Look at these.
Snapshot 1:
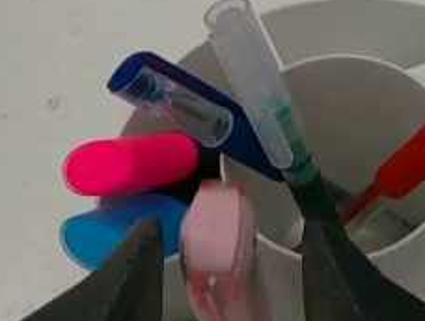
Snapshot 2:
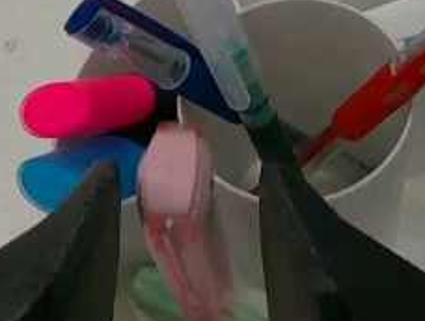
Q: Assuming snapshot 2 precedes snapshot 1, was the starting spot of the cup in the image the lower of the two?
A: no
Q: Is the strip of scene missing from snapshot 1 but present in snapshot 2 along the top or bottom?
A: bottom
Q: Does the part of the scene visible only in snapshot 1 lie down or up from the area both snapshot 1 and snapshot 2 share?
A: up
